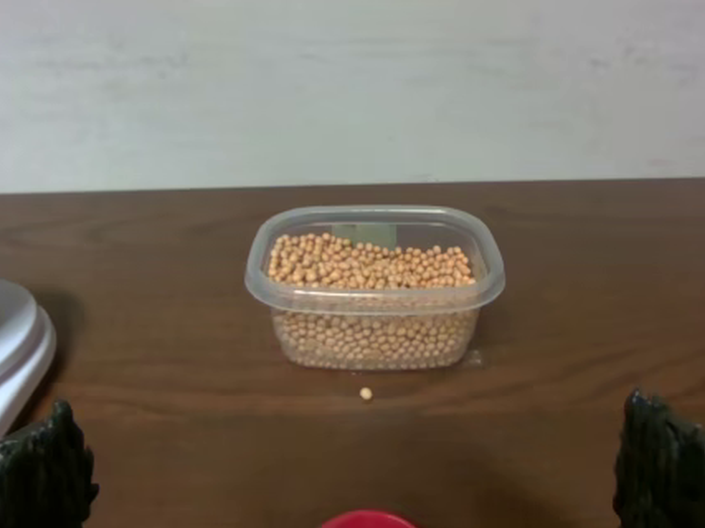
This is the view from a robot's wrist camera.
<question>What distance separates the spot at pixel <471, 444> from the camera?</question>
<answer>Approx. 11.8 inches</answer>
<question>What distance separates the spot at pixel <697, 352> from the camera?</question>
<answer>Approx. 14.5 inches</answer>
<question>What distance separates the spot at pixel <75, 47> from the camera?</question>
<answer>Approx. 20.8 inches</answer>
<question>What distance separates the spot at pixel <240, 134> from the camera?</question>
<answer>Approx. 23.1 inches</answer>
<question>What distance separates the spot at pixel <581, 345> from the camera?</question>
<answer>Approx. 14.8 inches</answer>
